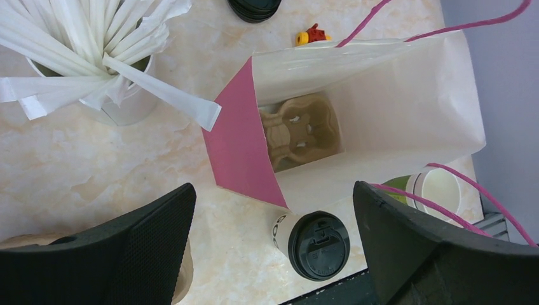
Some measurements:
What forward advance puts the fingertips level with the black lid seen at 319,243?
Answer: Around 5.9 centimeters to go.
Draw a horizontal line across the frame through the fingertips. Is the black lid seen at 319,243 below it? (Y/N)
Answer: Y.
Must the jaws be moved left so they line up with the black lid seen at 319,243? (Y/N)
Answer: N
